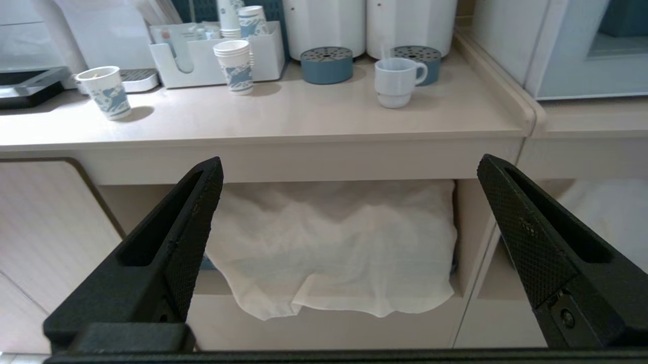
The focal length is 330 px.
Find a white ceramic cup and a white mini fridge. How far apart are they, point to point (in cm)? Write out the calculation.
White ceramic cup: pixel (397, 81), depth ≈ 58.4 cm
White mini fridge: pixel (512, 40), depth ≈ 63.8 cm
Gap in the image plane ≈ 25.4 cm
Depth gap = 63.8 - 58.4 = 5.4 cm
Straight-line distance = sqrt(gap in the image plane^2 + depth gap^2) = sqrt(25.4^2 + 5.4^2) = 26.0 cm
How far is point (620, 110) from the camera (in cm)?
56.0
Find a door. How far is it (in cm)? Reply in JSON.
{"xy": [586, 55], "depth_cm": 53.4}
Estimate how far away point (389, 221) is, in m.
0.820
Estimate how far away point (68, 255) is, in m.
0.806
